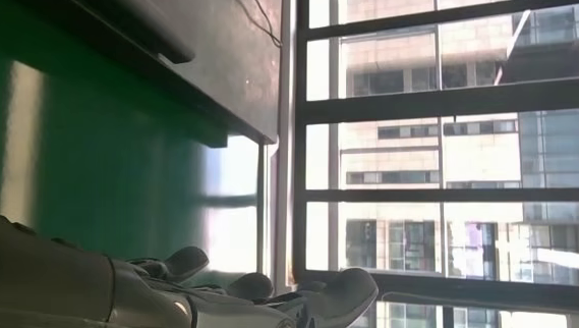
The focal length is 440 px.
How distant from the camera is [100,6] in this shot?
0.32 metres

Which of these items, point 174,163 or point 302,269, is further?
point 302,269

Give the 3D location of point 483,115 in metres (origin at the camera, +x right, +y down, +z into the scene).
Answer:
(0.977, -0.244, 2.307)

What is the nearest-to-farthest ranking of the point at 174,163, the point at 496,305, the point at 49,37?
1. the point at 49,37
2. the point at 174,163
3. the point at 496,305

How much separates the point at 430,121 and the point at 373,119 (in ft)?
1.00

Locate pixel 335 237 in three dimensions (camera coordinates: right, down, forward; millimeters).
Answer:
(250, 414, 2475)

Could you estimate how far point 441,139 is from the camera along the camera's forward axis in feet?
7.77

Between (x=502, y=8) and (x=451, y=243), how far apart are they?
125.4 centimetres

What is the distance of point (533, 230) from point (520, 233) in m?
0.06

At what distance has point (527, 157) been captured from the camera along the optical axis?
219.0 cm

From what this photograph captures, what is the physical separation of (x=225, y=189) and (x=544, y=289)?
1918 mm

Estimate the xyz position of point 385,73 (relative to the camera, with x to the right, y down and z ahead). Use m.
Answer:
(0.538, -0.513, 2.567)

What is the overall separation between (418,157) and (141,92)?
213.8 cm

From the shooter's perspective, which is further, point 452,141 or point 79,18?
point 452,141

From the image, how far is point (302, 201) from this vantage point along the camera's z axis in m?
2.59

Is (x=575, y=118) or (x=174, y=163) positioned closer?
(x=174, y=163)

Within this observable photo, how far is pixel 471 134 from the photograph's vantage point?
7.584 feet

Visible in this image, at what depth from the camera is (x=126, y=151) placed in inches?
15.96

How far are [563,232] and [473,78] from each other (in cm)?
85.8

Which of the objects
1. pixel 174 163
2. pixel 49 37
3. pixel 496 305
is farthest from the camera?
pixel 496 305

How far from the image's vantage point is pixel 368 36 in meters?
2.66

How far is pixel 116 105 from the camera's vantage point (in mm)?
392

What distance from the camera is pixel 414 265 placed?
2.28 m
